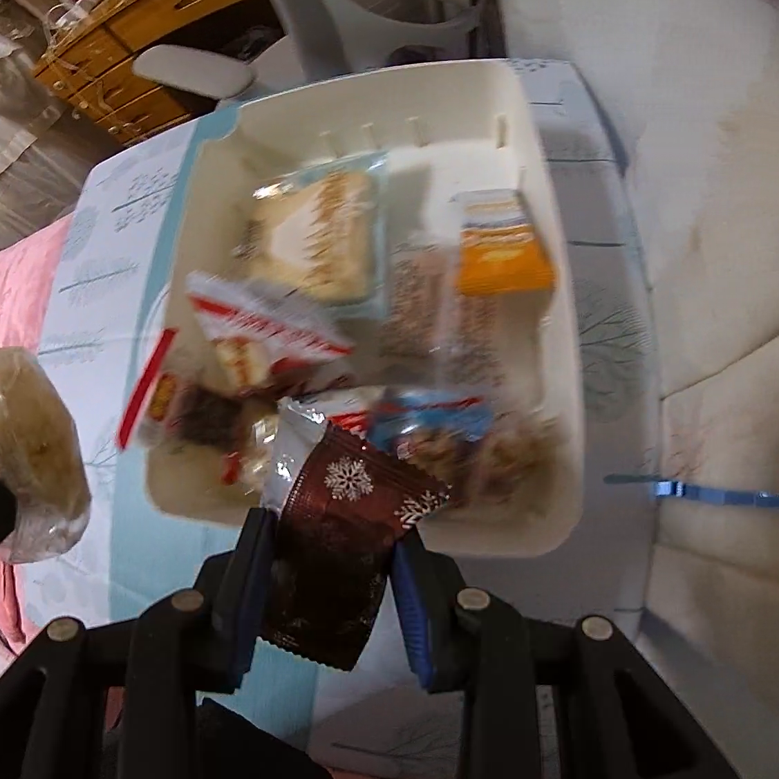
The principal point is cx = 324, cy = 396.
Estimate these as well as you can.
Question: Hey, could you tell me where the dark red-brown packet sits relative to the gripper camera? Give me x, y, z in centimetres, with the axes defined as x right, y up, z backward.
Answer: (0.7, -2.4, -11.0)

